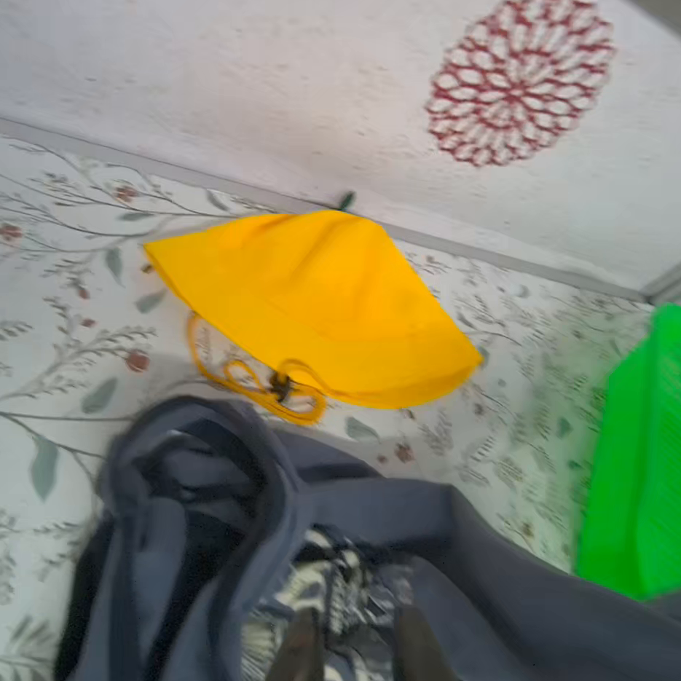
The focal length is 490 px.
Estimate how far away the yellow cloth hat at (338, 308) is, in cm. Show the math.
Physical size ≈ 24.7 cm
Edge pixels: (226, 223), (448, 391)
Size in the image = √((448 - 226)² + (391 - 223)²) = 278 px
Distance = focal length · physical size / size in the image = 490 · 24.7 / 278 = 43.5 cm
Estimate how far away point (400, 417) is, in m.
0.442
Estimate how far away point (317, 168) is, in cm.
49.8
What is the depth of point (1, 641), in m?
0.265
